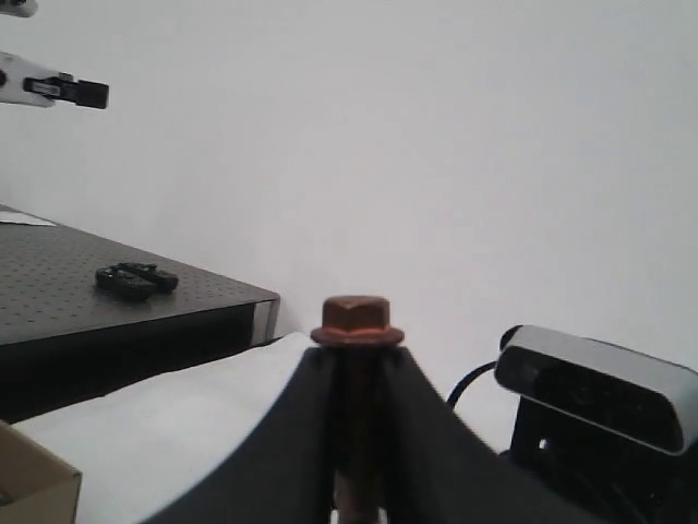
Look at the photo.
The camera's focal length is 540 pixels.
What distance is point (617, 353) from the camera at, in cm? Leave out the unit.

21.8

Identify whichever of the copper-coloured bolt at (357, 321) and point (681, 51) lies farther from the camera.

point (681, 51)

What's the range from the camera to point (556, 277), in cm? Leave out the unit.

71.4

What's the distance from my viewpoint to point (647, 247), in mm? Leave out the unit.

665

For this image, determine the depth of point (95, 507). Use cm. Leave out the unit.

39.6

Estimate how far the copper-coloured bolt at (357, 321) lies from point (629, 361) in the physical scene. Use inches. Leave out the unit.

5.9

